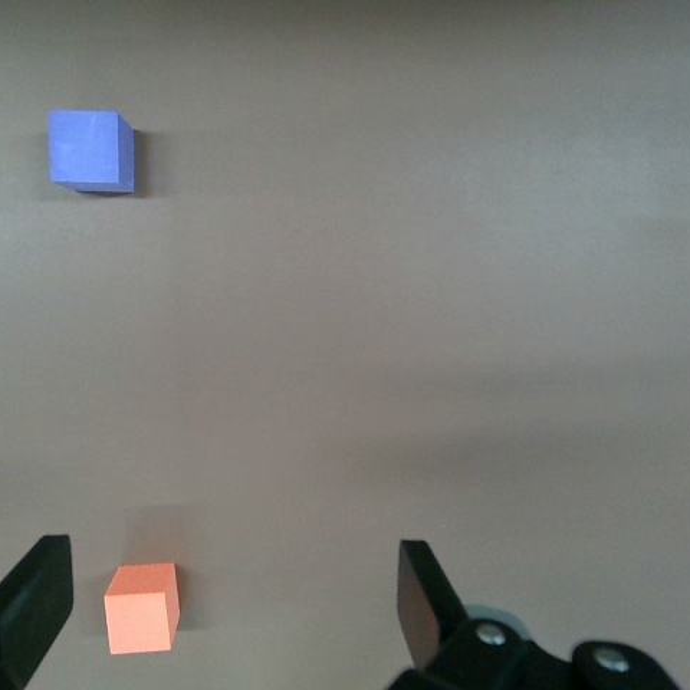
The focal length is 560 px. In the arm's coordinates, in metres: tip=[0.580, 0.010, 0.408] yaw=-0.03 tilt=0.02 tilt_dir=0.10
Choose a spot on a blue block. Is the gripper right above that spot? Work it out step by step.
Blue block: pixel (89, 140)
Spot straight below the gripper: (254, 360)
Error right in the image ≈ -0.139 m
Error up in the image ≈ 0.204 m
Image right, in the arm's axes = (cos(yaw), sin(yaw)) = (cos(-0.03), sin(-0.03)) = (1.000, -0.030)
Image up, in the arm's axes = (-sin(yaw), cos(yaw)) = (0.030, 1.000)
Move = error right × image right + error up × image up = -0.139 × (1.000, -0.030) + 0.204 × (0.030, 1.000) = (-0.133, 0.208) m
New position = tip + move = (0.580, 0.010) + (-0.133, 0.208) = (0.447, 0.218) m
Length of the move = √((-0.133)² + 0.208²) = 0.247 m
Lined up (within 0.02 m)? 0.247 ≥ 0.02, so no
